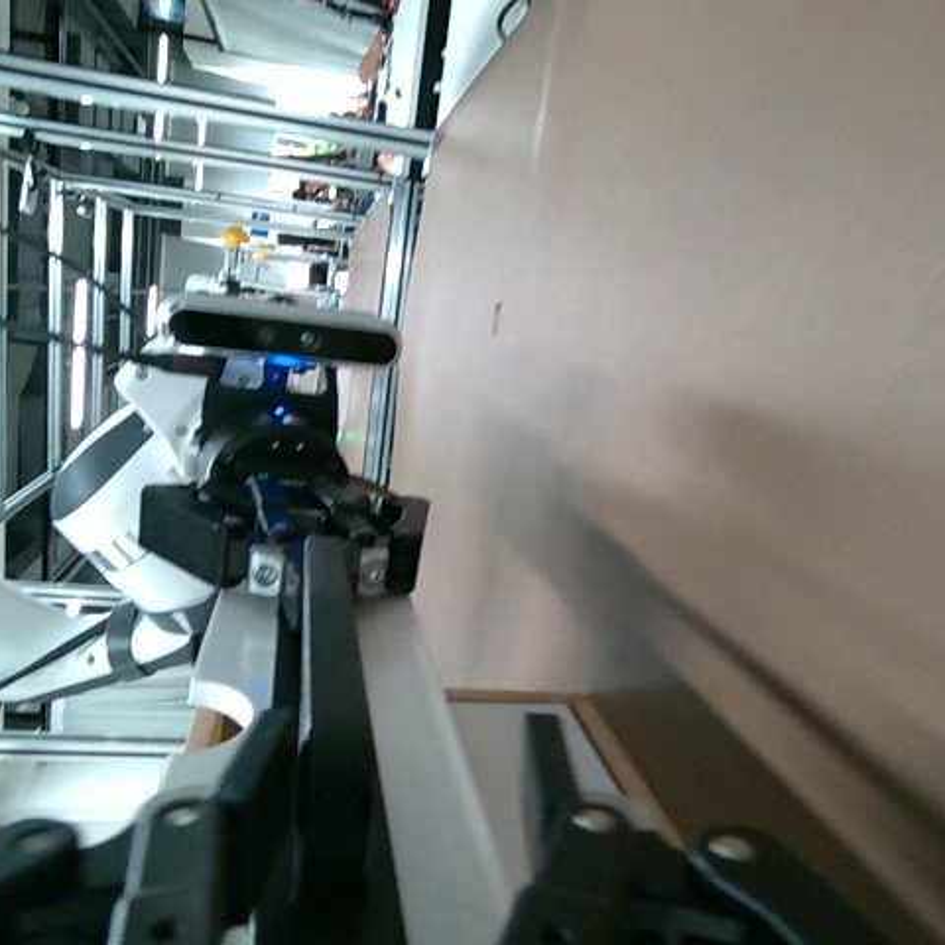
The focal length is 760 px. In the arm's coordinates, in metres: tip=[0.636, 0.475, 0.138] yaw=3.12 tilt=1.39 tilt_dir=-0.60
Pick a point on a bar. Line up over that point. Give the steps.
Bar: pixel (333, 690)
Where the gripper would land: (940, 755)
Error right in the picture: about 0.005 m (as if seen from straight overhead; perspective puts the point's pixel left of the landing spot)
Error up in the picture: about 0.012 m
Picture right, in the arm's axes = (cos(yaw), sin(yaw)) = (cos(3.12), sin(3.12)) = (-1.000, 0.022)
Picture up, in the arm's axes = (-sin(yaw), cos(yaw)) = (-0.022, -1.000)
Move = error right * picture right + error up * picture up = 0.005 * (-1.000, 0.022) + 0.012 * (-0.022, -1.000) = (-0.005, -0.012) m
New position = tip + move = (0.636, 0.475) + (-0.005, -0.012) = (0.631, 0.463) m
Length of the move = sqrt((-0.005)^2 + (-0.012)^2) = 0.013 m
Lined up before the move (within 0.02 m)? 0.013 < 0.02, so yes
